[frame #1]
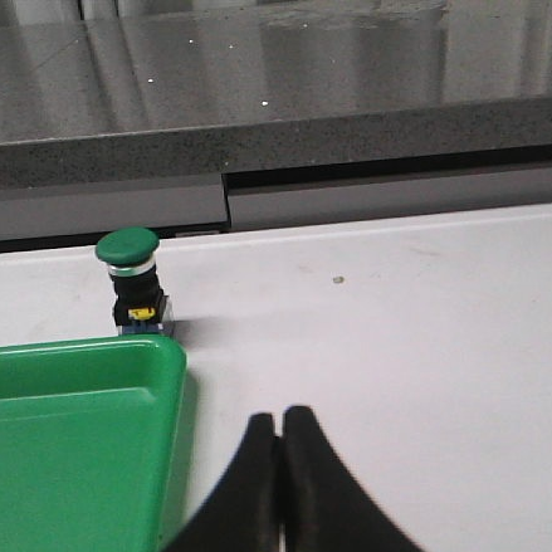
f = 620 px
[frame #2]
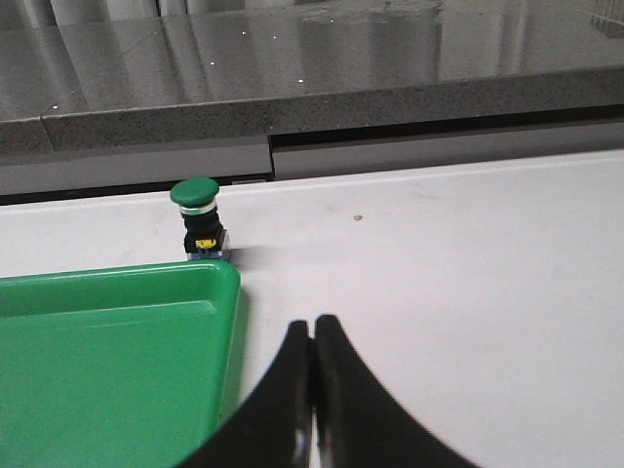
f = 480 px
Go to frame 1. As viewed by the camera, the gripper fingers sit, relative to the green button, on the right.
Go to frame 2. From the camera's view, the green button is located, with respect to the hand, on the left.
